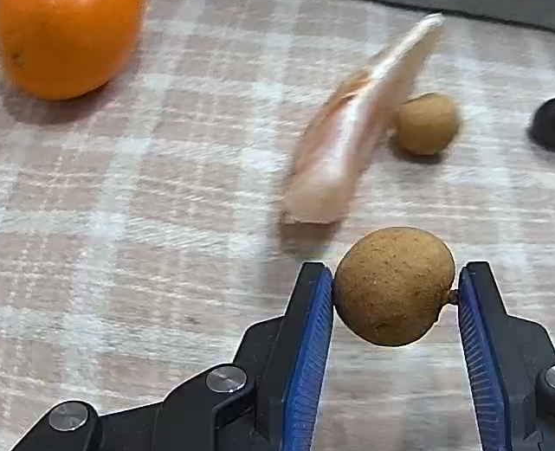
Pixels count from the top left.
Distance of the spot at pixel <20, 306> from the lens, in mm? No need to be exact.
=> 154
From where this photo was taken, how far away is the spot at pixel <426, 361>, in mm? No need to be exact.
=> 157
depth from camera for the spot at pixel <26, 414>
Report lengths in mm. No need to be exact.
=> 134
